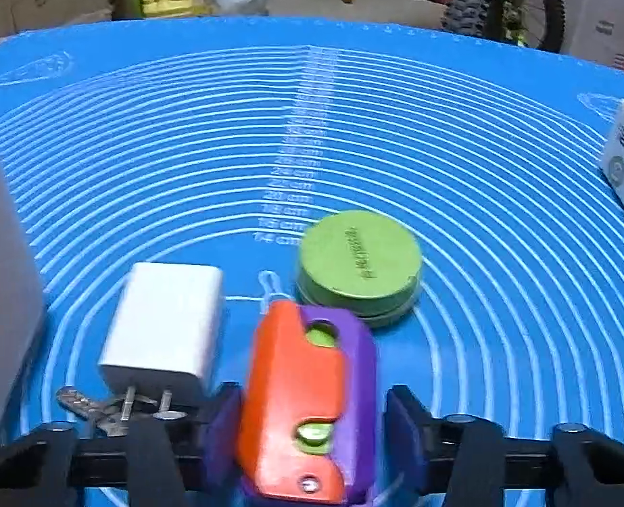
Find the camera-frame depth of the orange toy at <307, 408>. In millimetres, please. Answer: Its depth is about 124 mm.
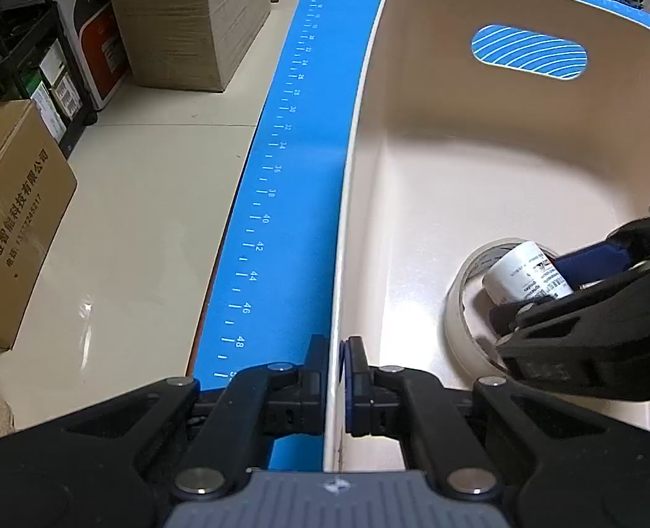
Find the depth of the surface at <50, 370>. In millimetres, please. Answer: Its depth is about 678 mm.
